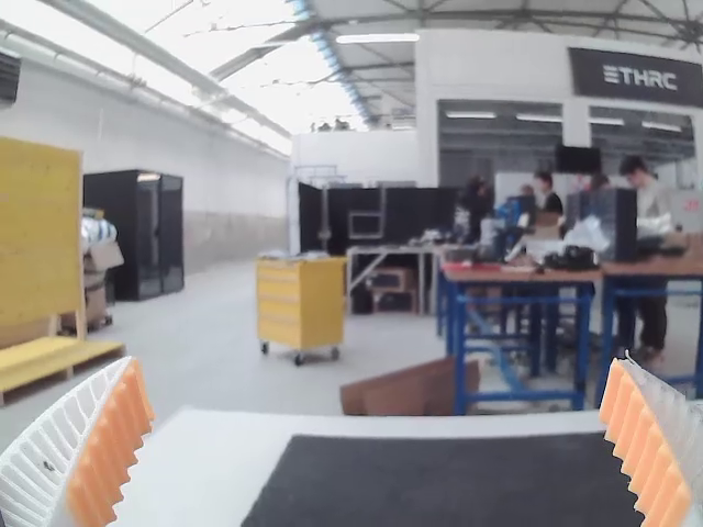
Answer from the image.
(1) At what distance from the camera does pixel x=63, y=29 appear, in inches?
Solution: Its depth is about 222.5 in.
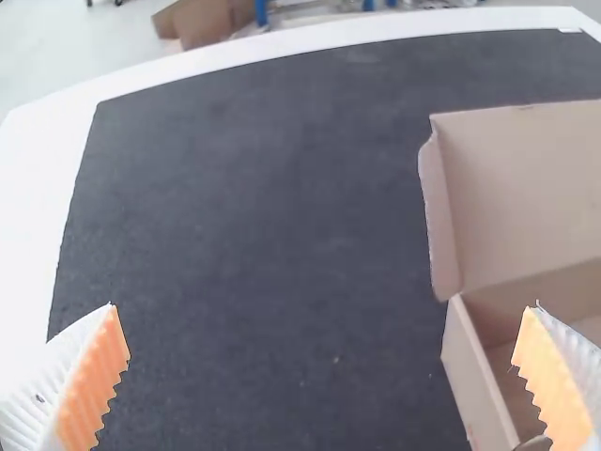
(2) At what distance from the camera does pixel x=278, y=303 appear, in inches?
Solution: Its depth is about 18.5 in.
